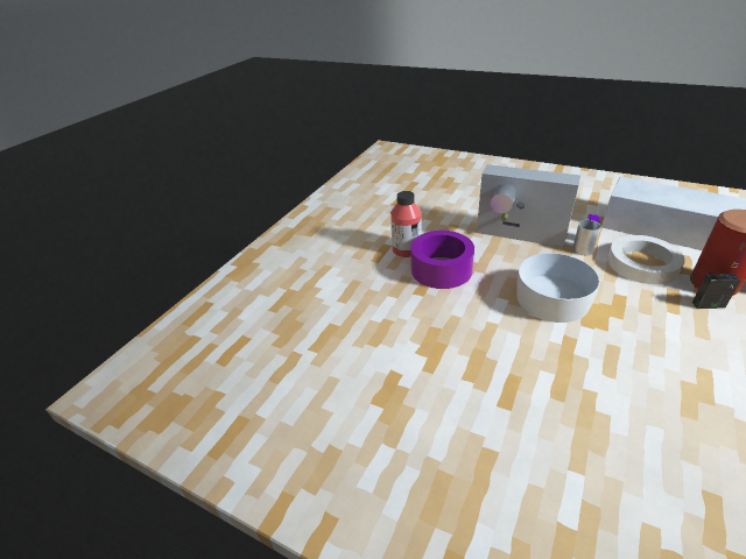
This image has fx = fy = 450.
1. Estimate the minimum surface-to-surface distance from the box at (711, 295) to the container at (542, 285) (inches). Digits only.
6
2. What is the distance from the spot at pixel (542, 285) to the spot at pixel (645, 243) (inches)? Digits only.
9
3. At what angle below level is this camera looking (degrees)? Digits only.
38
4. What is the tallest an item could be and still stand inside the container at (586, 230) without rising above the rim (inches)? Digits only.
2
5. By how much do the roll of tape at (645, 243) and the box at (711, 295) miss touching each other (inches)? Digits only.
2
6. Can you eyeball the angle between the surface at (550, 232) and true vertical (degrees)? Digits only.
0
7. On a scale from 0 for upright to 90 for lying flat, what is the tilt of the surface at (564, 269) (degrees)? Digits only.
5
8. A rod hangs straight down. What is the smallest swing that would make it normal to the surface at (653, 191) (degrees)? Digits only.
0
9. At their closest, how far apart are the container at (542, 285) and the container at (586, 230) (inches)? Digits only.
3
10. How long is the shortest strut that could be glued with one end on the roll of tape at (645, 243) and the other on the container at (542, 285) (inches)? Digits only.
3
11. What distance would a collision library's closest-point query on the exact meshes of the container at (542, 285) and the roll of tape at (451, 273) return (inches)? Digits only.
3
